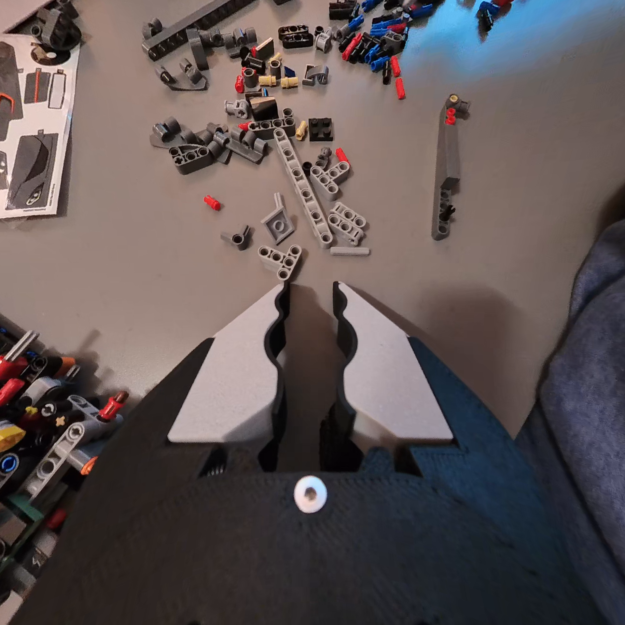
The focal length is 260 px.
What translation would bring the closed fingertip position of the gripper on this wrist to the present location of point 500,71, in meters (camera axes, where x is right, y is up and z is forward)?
(0.142, 0.166, 0.046)

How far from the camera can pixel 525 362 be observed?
0.15m

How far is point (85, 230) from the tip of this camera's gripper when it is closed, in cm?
14.2

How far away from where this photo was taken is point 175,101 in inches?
7.20

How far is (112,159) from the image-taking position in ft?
0.56

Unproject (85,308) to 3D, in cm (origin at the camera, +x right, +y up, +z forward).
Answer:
(-12.8, 0.2, 14.8)

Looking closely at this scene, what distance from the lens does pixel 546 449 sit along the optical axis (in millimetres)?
134

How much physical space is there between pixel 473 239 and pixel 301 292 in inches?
4.51

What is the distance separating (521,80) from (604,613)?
0.31m

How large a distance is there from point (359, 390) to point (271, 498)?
1.38 inches

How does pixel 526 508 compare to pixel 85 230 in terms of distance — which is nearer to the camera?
pixel 526 508

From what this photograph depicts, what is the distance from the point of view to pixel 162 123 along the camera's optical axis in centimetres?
17.8

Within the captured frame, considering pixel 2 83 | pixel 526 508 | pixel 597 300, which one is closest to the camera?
pixel 526 508

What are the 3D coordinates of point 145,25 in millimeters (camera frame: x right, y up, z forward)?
(-122, 209, 191)

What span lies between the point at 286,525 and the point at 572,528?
0.16m

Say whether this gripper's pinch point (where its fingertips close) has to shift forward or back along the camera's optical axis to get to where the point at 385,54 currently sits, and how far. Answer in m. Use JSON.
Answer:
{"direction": "forward", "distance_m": 0.044}

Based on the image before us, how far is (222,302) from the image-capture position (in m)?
0.15

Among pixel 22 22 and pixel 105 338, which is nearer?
pixel 105 338

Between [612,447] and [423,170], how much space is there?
6.78 inches

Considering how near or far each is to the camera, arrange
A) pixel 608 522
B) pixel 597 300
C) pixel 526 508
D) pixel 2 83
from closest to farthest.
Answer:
pixel 526 508 < pixel 608 522 < pixel 597 300 < pixel 2 83

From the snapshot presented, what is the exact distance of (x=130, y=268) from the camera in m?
0.15

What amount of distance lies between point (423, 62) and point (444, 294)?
183 millimetres

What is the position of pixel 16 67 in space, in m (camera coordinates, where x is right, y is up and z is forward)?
(-0.205, 0.170, 0.182)

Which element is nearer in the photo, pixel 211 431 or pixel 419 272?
pixel 211 431

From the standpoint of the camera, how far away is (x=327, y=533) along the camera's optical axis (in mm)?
44

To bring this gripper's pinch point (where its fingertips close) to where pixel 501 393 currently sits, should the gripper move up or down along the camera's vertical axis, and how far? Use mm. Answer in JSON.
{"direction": "down", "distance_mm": 60}

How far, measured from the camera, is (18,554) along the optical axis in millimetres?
113
